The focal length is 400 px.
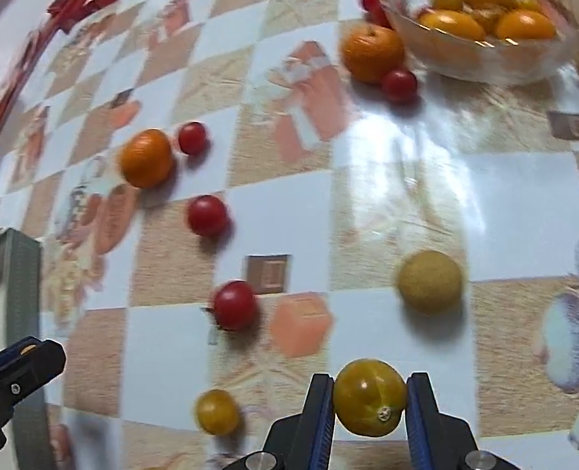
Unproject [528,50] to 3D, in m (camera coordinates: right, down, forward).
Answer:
(0.102, -0.089, 0.143)

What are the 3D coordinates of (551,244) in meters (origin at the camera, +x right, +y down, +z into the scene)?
(0.113, 0.001, 0.147)

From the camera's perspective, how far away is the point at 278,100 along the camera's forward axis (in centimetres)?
24.2

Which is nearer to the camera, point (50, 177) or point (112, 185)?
point (112, 185)

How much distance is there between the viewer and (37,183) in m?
0.343

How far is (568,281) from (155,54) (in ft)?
1.234

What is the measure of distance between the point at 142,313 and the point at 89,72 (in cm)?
33.2

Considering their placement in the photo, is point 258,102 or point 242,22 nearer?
point 258,102

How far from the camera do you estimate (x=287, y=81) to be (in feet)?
0.810

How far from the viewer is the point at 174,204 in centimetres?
24.1

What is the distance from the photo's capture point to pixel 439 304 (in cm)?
14.1

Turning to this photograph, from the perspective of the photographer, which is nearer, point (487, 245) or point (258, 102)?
point (487, 245)

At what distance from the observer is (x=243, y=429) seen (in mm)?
169

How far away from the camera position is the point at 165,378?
19.6 cm

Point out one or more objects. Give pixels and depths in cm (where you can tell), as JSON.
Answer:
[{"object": "tan round fruit", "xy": [430, 281], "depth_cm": 14.2}, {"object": "glass bowl", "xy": [484, 62]}]

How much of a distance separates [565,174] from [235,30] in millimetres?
270

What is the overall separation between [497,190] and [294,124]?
11.9cm

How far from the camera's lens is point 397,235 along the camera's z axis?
17.6 centimetres
